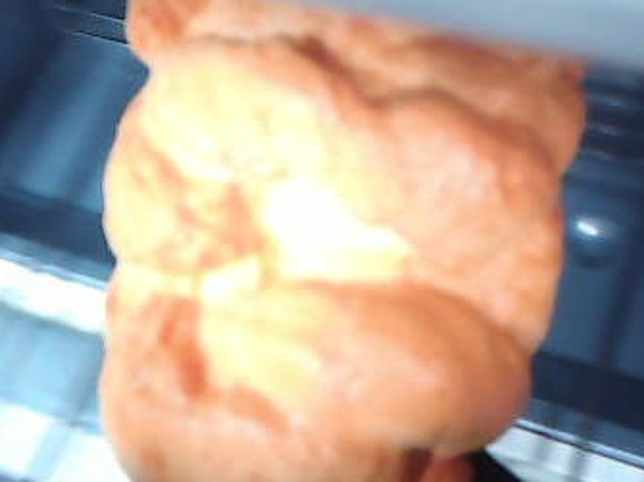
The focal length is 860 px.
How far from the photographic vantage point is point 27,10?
0.906 ft

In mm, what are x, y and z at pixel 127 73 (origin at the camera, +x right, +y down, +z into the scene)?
(-60, -52, 270)

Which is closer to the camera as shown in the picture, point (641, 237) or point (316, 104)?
point (316, 104)

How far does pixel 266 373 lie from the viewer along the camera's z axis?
0.08 m

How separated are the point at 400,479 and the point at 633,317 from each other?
5.81 inches

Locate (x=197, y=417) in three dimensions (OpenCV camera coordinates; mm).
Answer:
(-12, 17, 81)

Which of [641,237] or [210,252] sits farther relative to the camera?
[641,237]

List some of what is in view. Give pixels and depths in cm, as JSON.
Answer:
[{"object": "bread", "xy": [322, 283], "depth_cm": 8.2}]

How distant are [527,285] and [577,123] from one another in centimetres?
1.9

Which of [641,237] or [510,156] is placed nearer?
[510,156]

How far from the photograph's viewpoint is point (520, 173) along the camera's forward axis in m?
0.08

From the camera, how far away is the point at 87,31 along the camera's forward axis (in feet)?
0.91

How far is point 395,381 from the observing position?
0.260ft

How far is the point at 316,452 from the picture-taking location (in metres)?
0.08

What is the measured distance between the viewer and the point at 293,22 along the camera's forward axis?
87mm

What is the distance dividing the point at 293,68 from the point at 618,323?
15.6cm

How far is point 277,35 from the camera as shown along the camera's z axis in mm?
87

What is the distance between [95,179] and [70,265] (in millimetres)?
30
